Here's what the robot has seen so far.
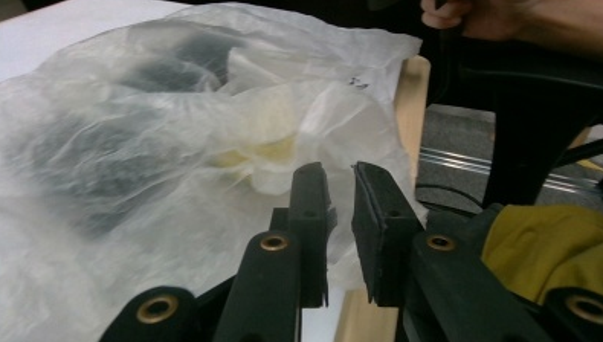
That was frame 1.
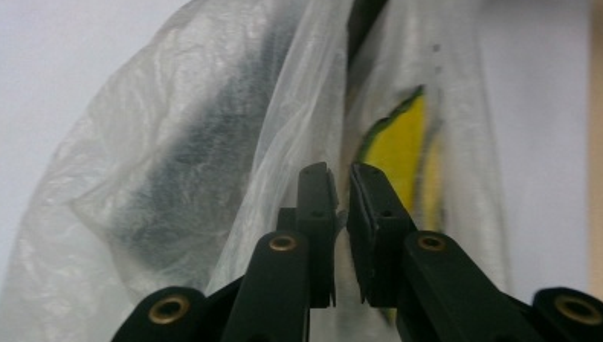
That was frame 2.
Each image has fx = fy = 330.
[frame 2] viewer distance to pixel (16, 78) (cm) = 22.7
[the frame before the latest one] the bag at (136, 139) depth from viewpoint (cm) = 15.2
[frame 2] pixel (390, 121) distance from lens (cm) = 17.8
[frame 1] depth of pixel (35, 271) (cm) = 11.7
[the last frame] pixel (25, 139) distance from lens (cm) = 20.4
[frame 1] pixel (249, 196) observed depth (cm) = 16.9
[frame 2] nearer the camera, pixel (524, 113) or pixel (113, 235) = pixel (113, 235)
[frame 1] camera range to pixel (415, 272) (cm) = 6.8
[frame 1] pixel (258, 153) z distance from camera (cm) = 17.3
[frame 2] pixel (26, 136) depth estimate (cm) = 20.4
